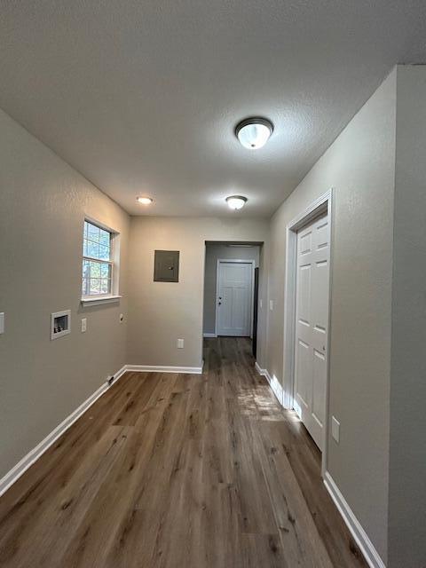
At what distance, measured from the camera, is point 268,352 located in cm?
367

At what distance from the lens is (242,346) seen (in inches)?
223

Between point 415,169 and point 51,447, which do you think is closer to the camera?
point 415,169

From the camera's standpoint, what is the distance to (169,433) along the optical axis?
2221 millimetres

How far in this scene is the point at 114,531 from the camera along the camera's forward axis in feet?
4.34

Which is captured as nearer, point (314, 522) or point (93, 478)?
point (314, 522)

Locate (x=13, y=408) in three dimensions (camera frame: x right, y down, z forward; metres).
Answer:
(-1.31, 0.82, 1.66)

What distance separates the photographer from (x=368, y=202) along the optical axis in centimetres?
130

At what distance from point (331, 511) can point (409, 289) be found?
4.49 feet

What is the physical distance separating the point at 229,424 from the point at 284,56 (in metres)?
2.67

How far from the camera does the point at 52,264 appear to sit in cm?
203

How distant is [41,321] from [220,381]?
2403 mm

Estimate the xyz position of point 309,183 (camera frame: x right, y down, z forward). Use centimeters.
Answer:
(83, -86, 217)

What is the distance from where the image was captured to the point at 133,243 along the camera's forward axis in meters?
3.79

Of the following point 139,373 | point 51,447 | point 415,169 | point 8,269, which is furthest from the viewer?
point 139,373

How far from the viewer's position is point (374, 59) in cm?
109

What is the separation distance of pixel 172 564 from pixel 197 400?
1.71 m

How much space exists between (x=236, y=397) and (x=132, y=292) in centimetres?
209

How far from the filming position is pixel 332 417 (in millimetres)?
1630

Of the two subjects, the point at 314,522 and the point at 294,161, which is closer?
the point at 314,522

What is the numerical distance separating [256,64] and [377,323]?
1.32m

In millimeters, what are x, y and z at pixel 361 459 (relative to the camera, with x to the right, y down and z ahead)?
(764, 900, 1297)

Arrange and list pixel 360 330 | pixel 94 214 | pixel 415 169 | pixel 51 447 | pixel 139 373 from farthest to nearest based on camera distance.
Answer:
pixel 139 373
pixel 94 214
pixel 51 447
pixel 360 330
pixel 415 169
